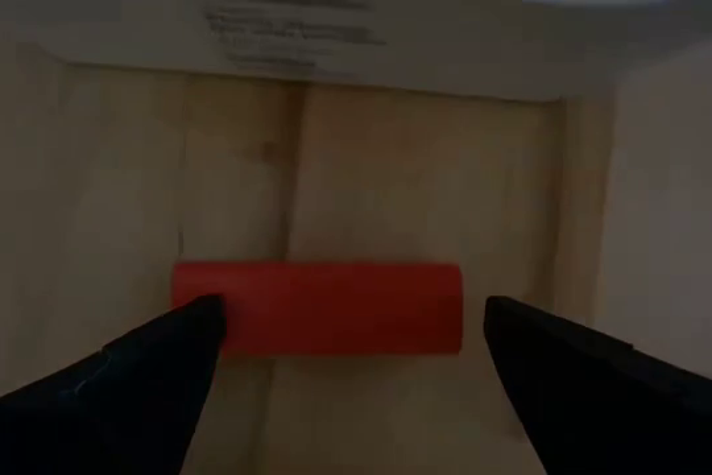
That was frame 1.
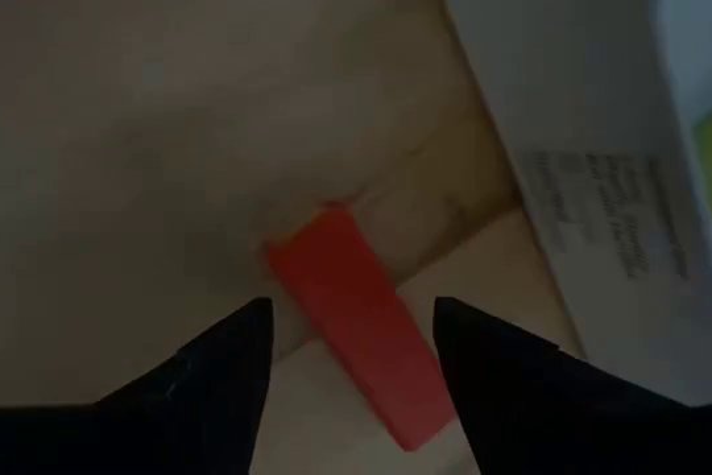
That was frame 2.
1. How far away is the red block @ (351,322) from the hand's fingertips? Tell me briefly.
Right now, the red block @ (351,322) is 1.7 cm from the gripper tips.
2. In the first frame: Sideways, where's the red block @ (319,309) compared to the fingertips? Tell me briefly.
Measured left/right from the fingertips, the red block @ (319,309) sits 0.9 cm to the left.
